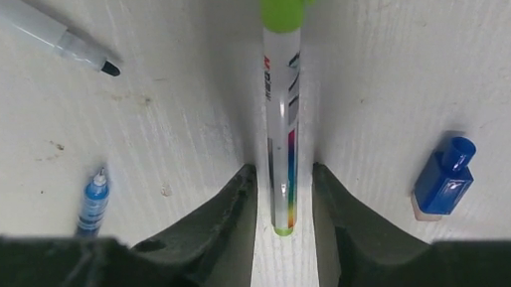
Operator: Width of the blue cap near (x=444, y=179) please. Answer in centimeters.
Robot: 1.6 centimeters
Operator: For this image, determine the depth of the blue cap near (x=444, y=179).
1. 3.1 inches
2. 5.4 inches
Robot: 2
